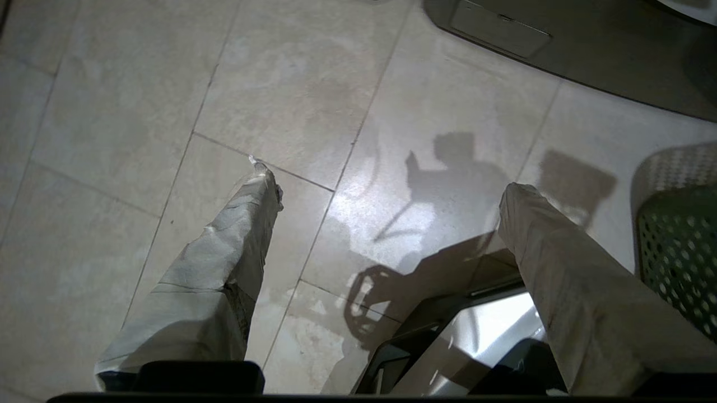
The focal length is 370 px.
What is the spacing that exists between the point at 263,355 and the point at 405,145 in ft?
1.90

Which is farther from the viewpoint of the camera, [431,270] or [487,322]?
[431,270]

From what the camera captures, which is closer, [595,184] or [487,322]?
[487,322]

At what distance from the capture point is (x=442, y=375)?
52.6 cm

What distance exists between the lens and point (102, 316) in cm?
87.8

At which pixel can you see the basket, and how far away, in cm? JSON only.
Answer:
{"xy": [677, 252], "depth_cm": 63.3}

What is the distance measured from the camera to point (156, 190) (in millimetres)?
848

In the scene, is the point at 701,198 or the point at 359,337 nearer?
the point at 701,198

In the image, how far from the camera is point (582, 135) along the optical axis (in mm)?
749

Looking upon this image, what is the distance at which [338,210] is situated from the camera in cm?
80.6

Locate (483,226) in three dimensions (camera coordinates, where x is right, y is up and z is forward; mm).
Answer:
(269, -44, 774)

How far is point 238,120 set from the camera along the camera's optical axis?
815mm

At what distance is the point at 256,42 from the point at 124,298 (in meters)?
0.68

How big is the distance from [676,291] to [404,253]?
49.8 centimetres

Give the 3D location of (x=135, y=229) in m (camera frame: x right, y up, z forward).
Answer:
(-0.525, -0.056, 0.859)

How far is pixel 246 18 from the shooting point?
2.624 feet

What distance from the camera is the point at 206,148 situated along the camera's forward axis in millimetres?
826

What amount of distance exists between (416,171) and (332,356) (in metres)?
0.46
